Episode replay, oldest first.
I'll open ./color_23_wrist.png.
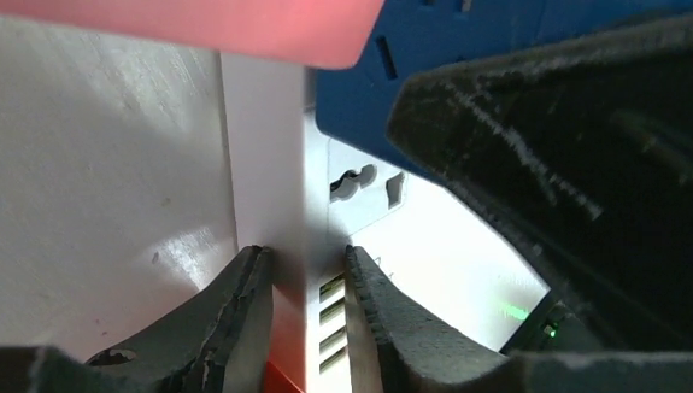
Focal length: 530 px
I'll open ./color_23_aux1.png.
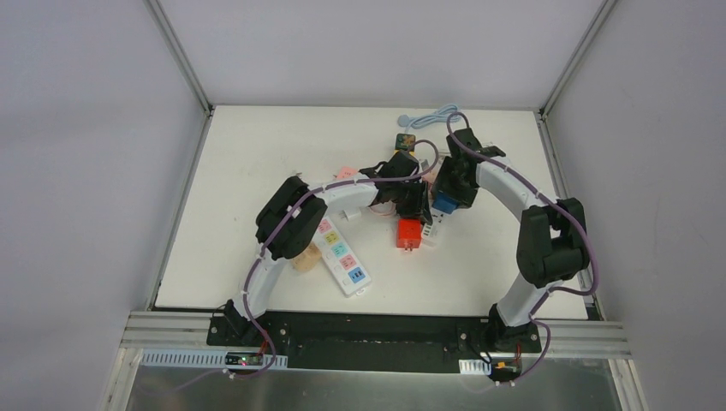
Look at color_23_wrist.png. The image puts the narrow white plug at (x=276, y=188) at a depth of 13.2 centimetres.
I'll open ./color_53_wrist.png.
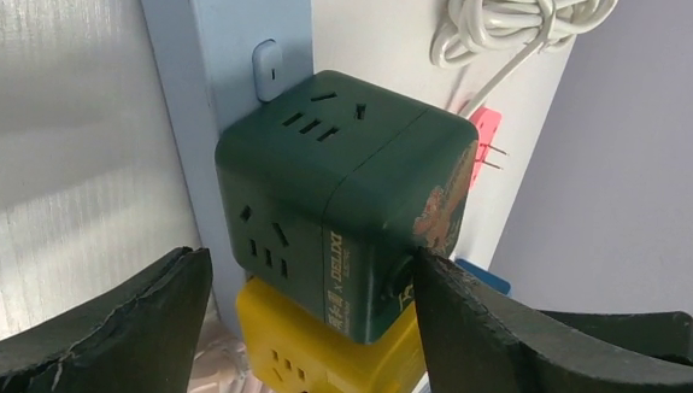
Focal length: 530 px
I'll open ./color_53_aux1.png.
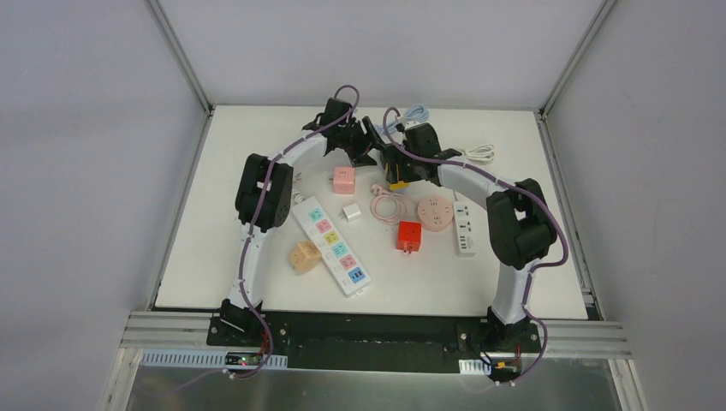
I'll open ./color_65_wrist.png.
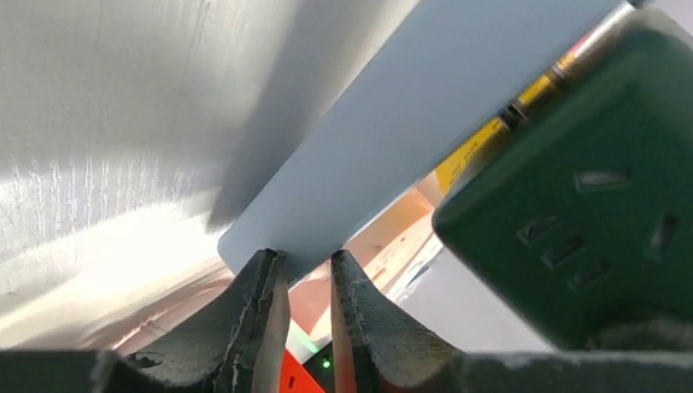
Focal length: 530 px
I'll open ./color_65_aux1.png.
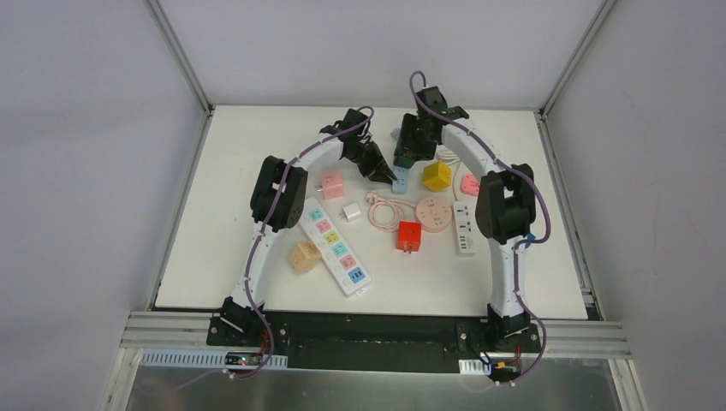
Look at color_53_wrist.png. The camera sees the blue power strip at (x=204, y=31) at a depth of 12.5 centimetres.
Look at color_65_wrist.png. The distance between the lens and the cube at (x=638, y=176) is 9.2 centimetres.
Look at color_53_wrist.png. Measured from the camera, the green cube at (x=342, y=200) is 12.4 centimetres away.
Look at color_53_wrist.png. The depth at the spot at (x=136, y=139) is 16.0 centimetres.
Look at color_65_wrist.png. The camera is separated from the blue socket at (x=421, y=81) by 10.5 centimetres.
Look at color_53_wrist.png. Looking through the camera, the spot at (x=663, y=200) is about 63.2 centimetres away.
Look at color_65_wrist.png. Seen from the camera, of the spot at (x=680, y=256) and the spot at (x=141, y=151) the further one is the spot at (x=141, y=151).
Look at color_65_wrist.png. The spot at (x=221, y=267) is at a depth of 20.2 centimetres.
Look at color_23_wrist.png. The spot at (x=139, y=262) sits 13.9 centimetres from the camera.
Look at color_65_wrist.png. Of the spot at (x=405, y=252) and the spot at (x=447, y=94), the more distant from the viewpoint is the spot at (x=405, y=252).
